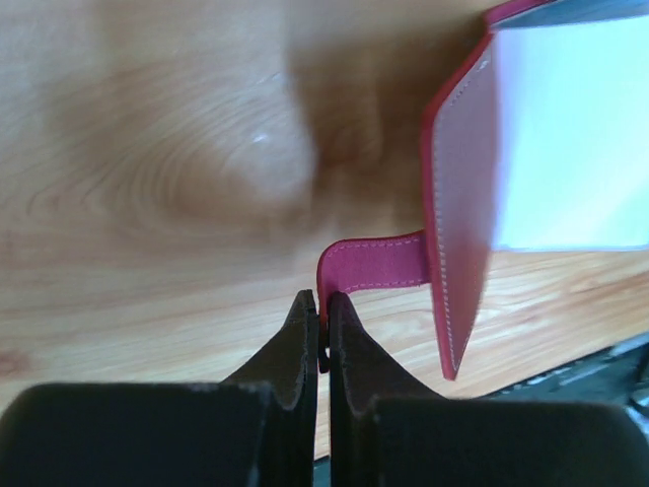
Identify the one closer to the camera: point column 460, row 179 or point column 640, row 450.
point column 640, row 450
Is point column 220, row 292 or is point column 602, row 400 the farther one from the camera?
point column 602, row 400
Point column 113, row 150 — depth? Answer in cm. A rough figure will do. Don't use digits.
twelve centimetres
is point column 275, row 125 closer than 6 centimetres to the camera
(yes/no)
no
